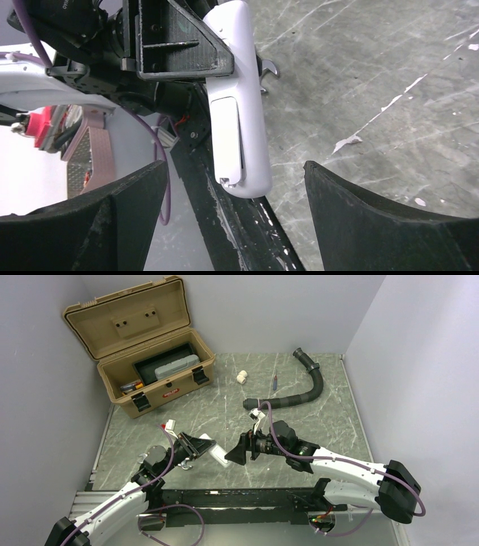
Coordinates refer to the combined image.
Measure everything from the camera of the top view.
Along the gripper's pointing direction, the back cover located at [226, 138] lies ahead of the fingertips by 0.027 meters.
